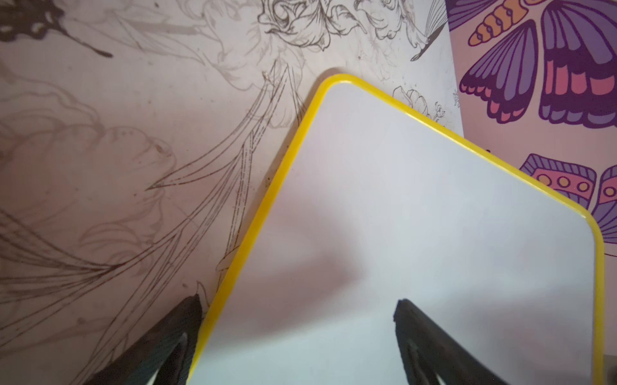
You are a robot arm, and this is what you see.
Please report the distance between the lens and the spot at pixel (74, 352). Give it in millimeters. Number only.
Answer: 72
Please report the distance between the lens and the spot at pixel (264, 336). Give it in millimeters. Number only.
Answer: 111
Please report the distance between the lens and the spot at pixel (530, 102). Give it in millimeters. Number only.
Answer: 267
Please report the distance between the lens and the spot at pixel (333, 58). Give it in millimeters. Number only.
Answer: 135
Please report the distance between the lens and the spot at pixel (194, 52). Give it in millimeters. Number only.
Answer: 91
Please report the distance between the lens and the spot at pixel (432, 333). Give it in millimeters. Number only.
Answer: 72
